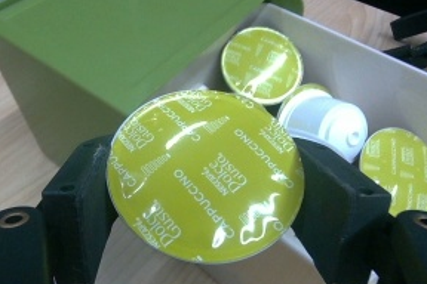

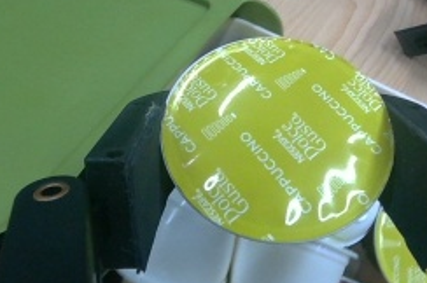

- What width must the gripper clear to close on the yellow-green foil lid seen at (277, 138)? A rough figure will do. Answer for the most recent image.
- To fit around the yellow-green foil lid seen at (277, 138), the fingers should spread 5 cm.
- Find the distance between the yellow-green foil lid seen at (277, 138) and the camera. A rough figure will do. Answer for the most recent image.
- The photo places the yellow-green foil lid seen at (277, 138) at a depth of 8 cm.
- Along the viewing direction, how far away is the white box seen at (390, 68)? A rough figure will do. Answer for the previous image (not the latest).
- The z-distance from the camera to the white box seen at (390, 68) is 18 cm.
